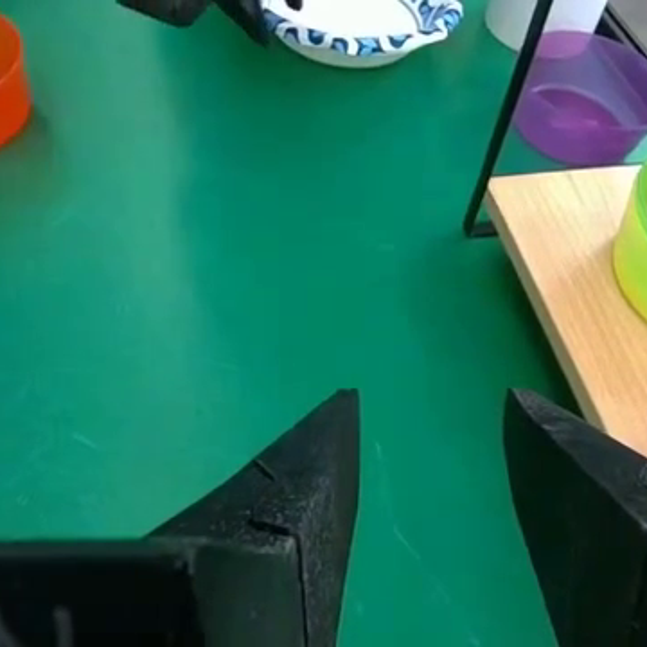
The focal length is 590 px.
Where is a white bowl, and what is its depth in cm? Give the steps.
Location: (344, 33)
Endpoints: (274, 34), (448, 34)
Apparent span = 448 - 274 = 174 px
True span ≈ 12.5 cm
Depth = focal length × true span / apparent span = 590 × 12.5 / 174 = 42.4 cm
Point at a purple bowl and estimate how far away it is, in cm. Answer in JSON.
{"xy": [595, 101], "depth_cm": 45.3}
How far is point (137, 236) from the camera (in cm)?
33.0
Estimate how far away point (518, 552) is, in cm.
26.1
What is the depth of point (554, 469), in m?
0.084
